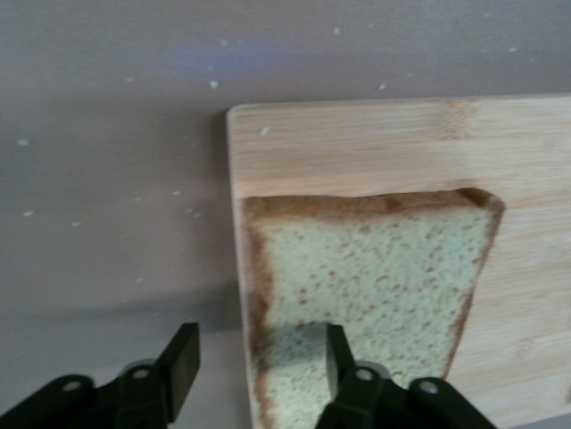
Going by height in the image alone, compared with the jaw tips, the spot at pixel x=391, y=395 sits lower.
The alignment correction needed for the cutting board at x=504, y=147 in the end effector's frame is 11.4 cm right and 9.2 cm up.
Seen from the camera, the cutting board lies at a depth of 16.3 cm.
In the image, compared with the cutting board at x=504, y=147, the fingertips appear lower.
